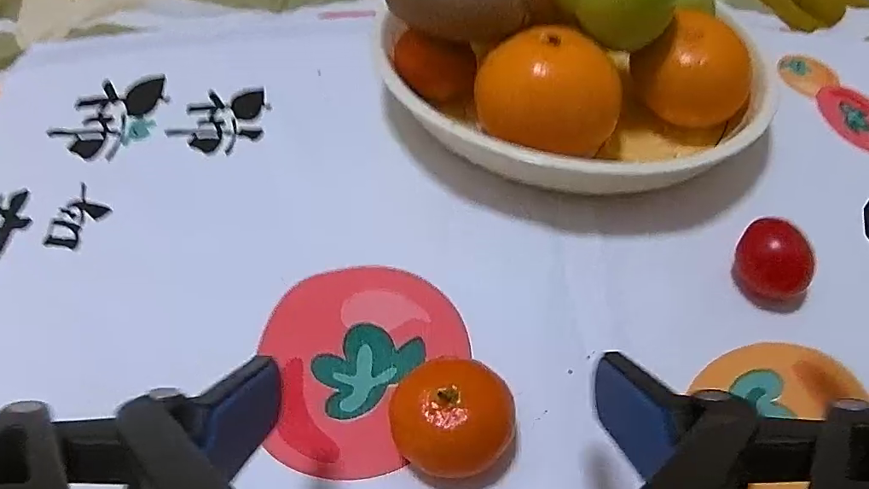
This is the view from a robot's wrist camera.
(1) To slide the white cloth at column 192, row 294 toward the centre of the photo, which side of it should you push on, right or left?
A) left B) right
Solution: A) left
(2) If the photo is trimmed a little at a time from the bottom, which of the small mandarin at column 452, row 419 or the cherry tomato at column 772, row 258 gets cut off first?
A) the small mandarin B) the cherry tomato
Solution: A) the small mandarin
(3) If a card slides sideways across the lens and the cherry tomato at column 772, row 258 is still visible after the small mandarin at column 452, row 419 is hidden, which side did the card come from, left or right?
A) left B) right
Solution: A) left
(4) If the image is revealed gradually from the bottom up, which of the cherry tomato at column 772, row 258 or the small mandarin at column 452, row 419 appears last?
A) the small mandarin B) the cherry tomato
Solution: B) the cherry tomato
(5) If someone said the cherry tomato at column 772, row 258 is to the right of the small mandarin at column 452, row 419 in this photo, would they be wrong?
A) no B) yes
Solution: A) no
